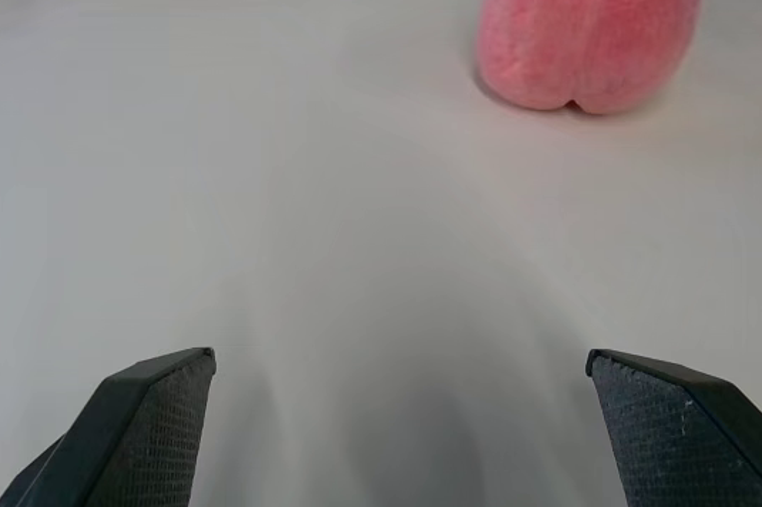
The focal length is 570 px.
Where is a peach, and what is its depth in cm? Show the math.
Position in the image: (587, 43)
Edge pixels: (475, 49), (685, 49)
Apparent span = 685 − 475 = 210 px
Real span ≈ 6.6 cm
Depth = focal length × real span / apparent span = 570 × 6.6 / 210 = 17.9 cm
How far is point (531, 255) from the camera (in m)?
0.152
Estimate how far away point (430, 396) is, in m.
0.125
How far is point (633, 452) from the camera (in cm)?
8.7
